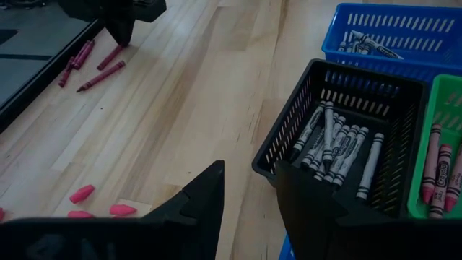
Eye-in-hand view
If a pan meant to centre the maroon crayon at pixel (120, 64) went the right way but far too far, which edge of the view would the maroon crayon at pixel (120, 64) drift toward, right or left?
right

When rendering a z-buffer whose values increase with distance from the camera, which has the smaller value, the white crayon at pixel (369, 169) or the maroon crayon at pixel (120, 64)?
the white crayon

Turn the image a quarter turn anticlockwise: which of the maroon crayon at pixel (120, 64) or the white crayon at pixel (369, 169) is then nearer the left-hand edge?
the maroon crayon

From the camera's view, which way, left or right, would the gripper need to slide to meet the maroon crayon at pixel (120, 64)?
left

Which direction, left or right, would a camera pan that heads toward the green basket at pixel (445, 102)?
right

